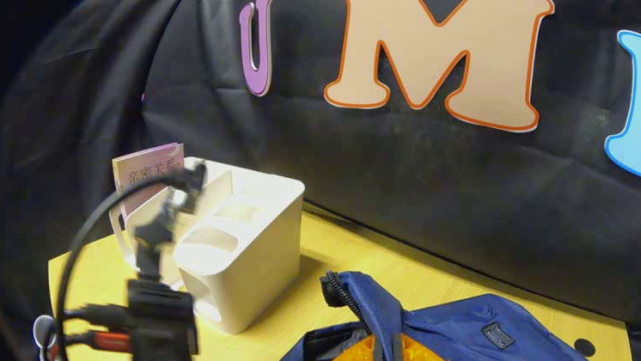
Input: Does the blue schoolbag near (502,351) appear deeper in the image than the spot at (533,301)?
Output: no
Input: Does the spot at (300,103) appear deeper in the image than the spot at (205,150)?
Output: no
Input: Does the spot at (250,180) appear deeper in the image than the spot at (388,335)?
Output: yes
Input: what depth is the spot at (521,241) at
Output: Close to 0.370 meters.
Input: is the spot at (261,180) closer than 1 meter to the camera
Output: yes
Input: Quick check: how far is the spot at (300,103) from the blue schoolbag near (502,351)?
Output: Just about 0.610 meters.
Input: From the spot at (205,150), how far is the spot at (521,241)?
Output: About 0.877 meters.
